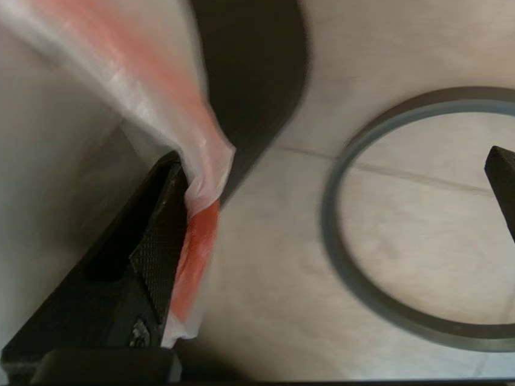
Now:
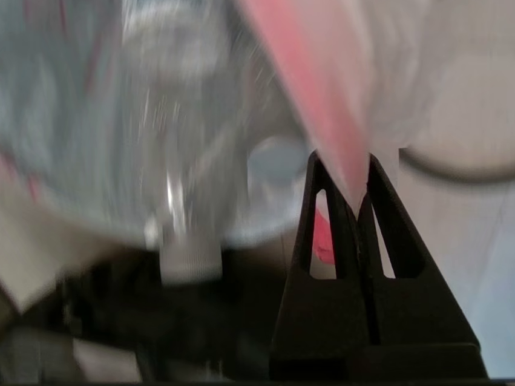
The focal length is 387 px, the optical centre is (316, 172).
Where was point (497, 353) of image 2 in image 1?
out of view
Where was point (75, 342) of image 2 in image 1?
out of view
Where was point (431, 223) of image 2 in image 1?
[385, 358]
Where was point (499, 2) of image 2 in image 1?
[473, 142]
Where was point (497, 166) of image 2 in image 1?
[465, 317]
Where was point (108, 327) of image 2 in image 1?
out of view
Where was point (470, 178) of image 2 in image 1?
[431, 323]
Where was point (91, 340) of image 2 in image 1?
out of view
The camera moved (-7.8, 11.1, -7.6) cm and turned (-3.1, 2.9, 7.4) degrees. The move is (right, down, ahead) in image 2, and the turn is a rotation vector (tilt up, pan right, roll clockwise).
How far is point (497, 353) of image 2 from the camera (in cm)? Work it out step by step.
Same point in image 1: out of view, so can't triangulate
Depth by eye ≈ 67.6 cm
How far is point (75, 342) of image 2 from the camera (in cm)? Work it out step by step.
Same point in image 1: out of view, so can't triangulate
Depth by eye ≈ 41.1 cm
